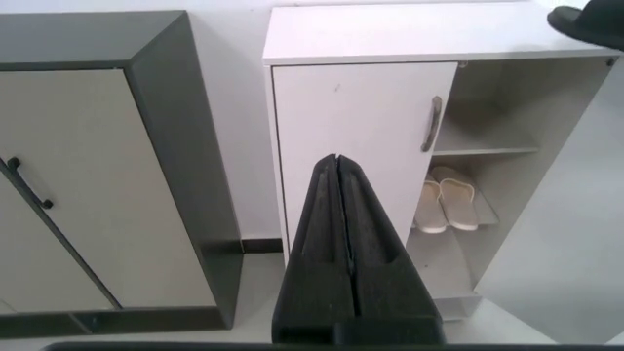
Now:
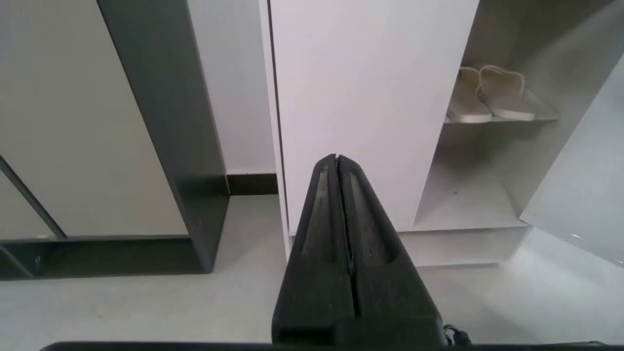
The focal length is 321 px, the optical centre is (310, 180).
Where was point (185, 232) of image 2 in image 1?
[214, 304]
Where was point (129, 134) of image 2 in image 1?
[179, 249]
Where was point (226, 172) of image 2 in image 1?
[241, 237]
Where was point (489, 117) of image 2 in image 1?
[444, 228]
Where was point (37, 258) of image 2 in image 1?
[94, 319]
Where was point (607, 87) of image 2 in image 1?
[524, 216]
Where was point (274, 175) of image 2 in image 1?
[280, 237]
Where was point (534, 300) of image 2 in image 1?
out of view
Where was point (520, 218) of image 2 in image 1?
[474, 290]
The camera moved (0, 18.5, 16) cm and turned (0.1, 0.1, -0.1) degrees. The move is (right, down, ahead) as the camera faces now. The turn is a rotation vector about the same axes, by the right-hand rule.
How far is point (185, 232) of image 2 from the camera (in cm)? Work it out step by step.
In image 1: (214, 304)
Lens distortion: small
With the camera's turn undone = (214, 304) rotated by (-0.1, -0.1, 0.1) degrees = (213, 305)
Disparity in y = 305 − 232 = 73 px
Pixels from centre = 305 − 180 = 125 px
Depth = (focal length × move down − pixels from centre × move ahead) ÷ disparity = (321 × 18.5 − 125 × 16) ÷ 73 = (5938.5 − 2000) ÷ 73 = 3938.5 ÷ 73 = 54.0 cm
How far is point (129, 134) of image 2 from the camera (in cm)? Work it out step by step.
In image 1: (179, 249)
Lens distortion: small
With the camera's turn undone = (179, 249) rotated by (-0.1, -0.1, 0.1) degrees = (178, 249)
Disparity in y = 249 − 134 = 115 px
Pixels from centre = 249 − 180 = 69 px
Depth = (focal length × move down − pixels from centre × move ahead) ÷ disparity = (321 × 18.5 − 69 × 16) ÷ 115 = (5938.5 − 1104) ÷ 115 = 4834.5 ÷ 115 = 42.0 cm
